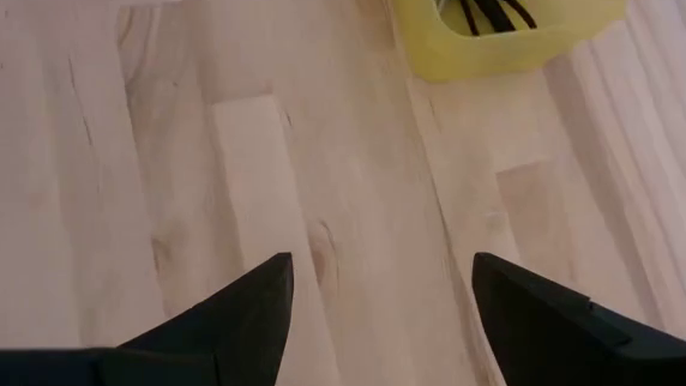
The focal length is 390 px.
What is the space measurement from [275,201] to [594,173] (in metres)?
0.237

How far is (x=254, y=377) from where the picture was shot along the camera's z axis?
0.243ft

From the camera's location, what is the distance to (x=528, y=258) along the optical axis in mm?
266

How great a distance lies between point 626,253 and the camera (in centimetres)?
27.8

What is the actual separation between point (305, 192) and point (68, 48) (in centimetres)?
17.7

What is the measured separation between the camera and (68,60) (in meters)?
0.250

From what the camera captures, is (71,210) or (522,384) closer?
(522,384)

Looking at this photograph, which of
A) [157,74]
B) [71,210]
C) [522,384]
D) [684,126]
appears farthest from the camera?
[684,126]

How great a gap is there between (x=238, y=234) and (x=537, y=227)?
206 millimetres

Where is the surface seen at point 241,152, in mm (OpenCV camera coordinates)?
(-65, -26, 253)

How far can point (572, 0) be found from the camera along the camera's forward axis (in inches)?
10.18

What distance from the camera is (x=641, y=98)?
307 mm

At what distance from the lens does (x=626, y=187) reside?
0.946ft

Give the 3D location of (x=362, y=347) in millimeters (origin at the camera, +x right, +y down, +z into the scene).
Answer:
(12, 96, 239)

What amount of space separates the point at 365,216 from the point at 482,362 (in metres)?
0.122

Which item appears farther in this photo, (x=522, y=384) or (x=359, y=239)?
(x=359, y=239)

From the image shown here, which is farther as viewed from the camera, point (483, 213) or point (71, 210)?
point (483, 213)

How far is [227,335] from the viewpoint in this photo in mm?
62

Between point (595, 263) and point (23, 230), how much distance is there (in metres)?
0.370

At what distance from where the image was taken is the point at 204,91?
0.846 feet

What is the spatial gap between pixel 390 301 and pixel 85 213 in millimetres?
193

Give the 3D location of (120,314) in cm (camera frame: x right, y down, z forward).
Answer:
(-12.8, 7.0, 22.4)

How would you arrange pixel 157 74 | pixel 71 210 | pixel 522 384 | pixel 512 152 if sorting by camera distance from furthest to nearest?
pixel 512 152
pixel 157 74
pixel 71 210
pixel 522 384
